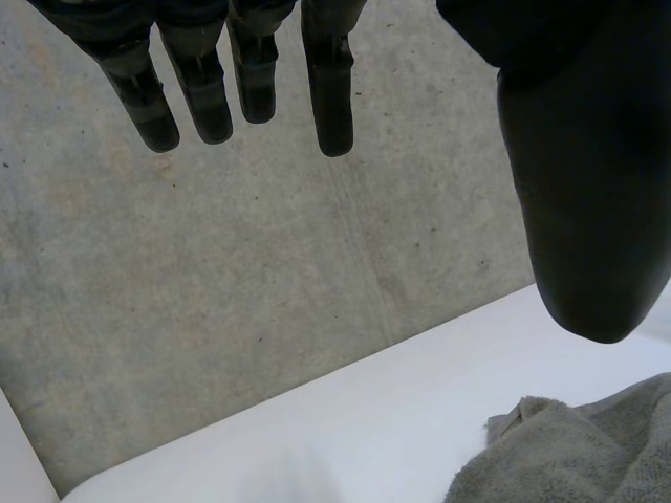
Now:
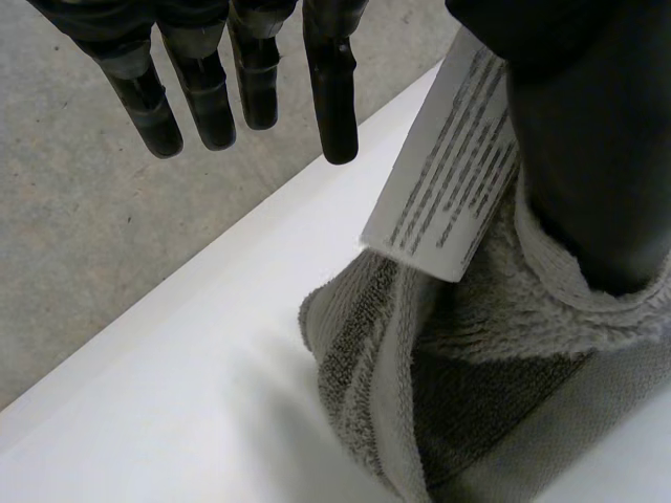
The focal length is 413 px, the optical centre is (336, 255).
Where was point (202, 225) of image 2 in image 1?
[317, 360]
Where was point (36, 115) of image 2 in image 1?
[223, 245]
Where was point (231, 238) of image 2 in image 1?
[337, 383]
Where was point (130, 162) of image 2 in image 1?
[278, 294]
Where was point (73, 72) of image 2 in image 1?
[261, 217]
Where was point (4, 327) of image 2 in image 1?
[140, 400]
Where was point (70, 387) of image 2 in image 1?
[167, 477]
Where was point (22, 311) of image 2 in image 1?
[156, 391]
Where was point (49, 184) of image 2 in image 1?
[213, 298]
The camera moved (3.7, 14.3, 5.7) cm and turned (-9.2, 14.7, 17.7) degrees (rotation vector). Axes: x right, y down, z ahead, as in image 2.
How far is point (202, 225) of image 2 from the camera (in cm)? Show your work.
Match in image 1: (317, 360)
Lens distortion: small
Without the rotation = (317, 360) rotated by (9.2, -14.7, -17.7) degrees = (234, 312)
Shift in y = 312 - 225 = 87 px
Pixels from centre = 312 - 255 = 57 px
Depth = (focal length * move down - pixels from centre * move ahead) / shift = (413 * 14.3 - 57 * 5.7) / 87 = (5905.9 - 324.9) / 87 = 5581 / 87 = 64.1 cm
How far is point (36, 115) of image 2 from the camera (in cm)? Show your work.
Match in image 1: (223, 245)
Lens distortion: small
Without the rotation = (223, 245) rotated by (9.2, -14.7, -17.7) degrees = (89, 231)
Shift in y = 231 - 115 = 116 px
Pixels from centre = 231 - 255 = -24 px
Depth = (focal length * move down - pixels from centre * move ahead) / shift = (413 * 14.3 - (-24) * 5.7) / 116 = (5905.9 - (-136.8)) / 116 = 6042.7 / 116 = 52.1 cm
